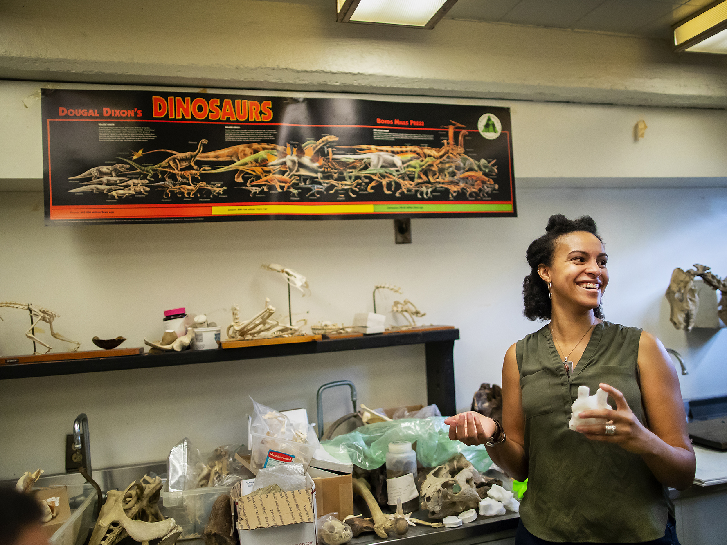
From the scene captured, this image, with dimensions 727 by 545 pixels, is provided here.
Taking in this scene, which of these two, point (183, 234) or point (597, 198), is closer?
point (183, 234)

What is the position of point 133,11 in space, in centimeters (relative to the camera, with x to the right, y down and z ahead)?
(-97, -110, 219)

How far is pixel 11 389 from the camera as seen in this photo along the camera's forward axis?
2.33 m

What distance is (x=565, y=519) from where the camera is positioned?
1377mm

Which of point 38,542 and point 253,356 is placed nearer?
point 38,542

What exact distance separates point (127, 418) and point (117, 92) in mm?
1459

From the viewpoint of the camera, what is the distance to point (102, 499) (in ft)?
7.06

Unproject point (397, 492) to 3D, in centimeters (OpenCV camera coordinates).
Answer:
(13, 86, 202)

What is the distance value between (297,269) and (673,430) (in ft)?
6.01

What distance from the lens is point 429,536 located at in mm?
1865

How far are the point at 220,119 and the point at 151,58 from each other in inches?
14.0

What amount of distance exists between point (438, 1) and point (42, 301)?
2.18m

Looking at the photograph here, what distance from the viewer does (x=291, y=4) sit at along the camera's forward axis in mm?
2362

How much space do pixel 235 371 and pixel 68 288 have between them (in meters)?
0.85

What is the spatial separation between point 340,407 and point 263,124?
57.0 inches

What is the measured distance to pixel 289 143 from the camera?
2.42 m

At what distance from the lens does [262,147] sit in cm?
238

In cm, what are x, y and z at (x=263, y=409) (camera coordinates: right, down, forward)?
(-43, 59, 224)

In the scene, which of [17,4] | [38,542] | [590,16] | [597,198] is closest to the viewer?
[38,542]

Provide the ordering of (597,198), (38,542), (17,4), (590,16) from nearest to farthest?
(38,542)
(17,4)
(590,16)
(597,198)

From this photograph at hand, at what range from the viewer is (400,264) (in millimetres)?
2822

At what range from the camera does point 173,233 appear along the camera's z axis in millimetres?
2539

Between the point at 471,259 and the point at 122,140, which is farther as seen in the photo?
the point at 471,259
